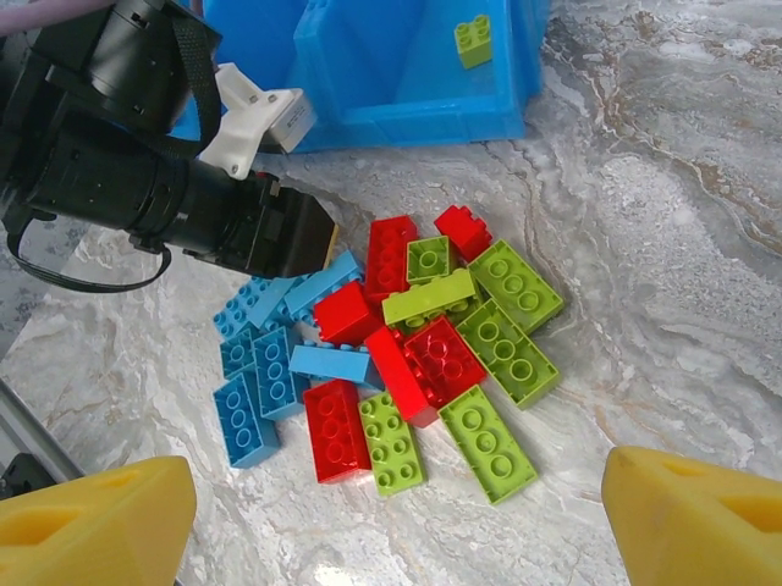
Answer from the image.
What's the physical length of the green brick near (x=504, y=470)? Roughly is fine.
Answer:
63 millimetres
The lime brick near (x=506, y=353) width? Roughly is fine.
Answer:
32 millimetres
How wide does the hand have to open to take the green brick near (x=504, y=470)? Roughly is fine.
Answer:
30 millimetres
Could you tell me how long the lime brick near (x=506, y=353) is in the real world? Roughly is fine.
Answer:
65 millimetres
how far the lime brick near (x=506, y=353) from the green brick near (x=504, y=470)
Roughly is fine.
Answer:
69 millimetres
